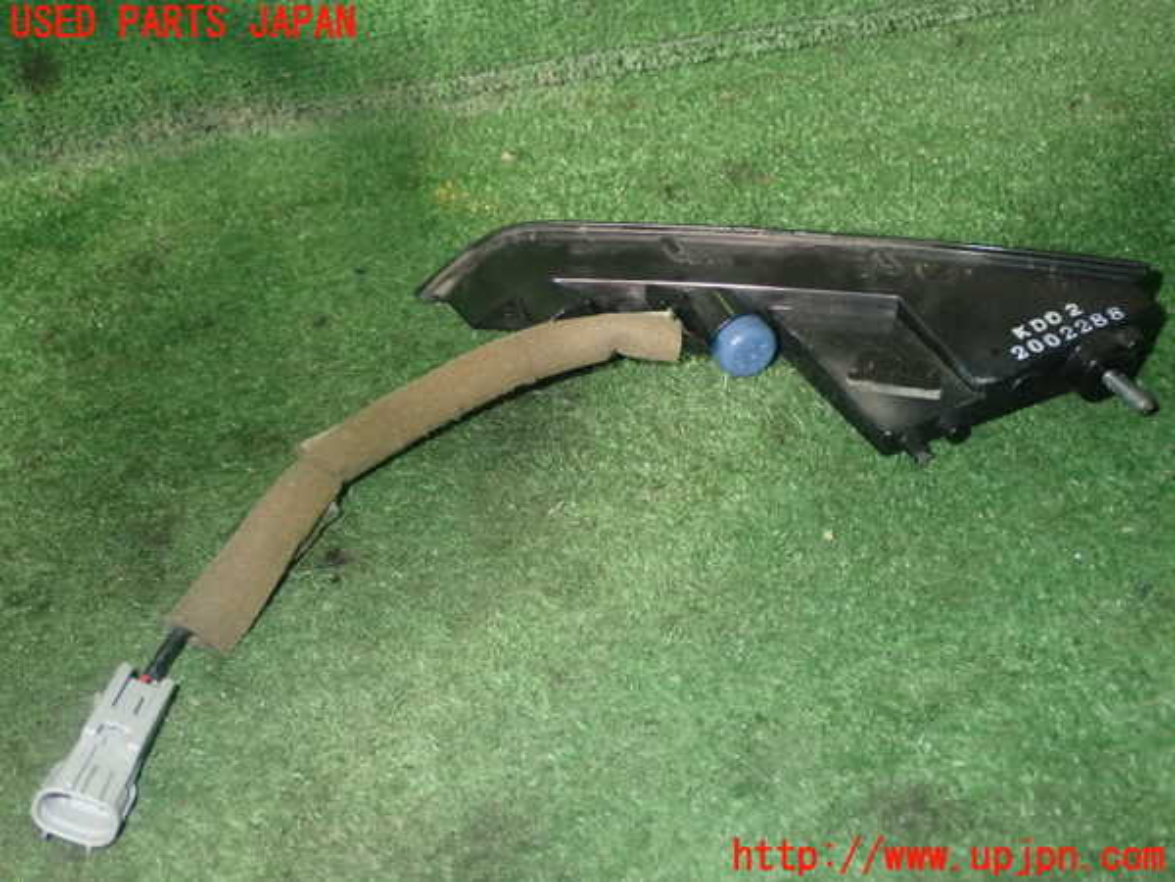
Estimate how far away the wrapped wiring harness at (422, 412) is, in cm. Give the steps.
Opposite edges: (173, 626), (668, 311)
Actual size ≈ 22.1 cm
Size in pixels = √((668 − 173)² + (626 − 311)²) = 587 px
Focal length ≈ 1390 px
Depth = focal length × actual size / size in pixels = 1390 × 22.1 / 587 = 52.3 cm
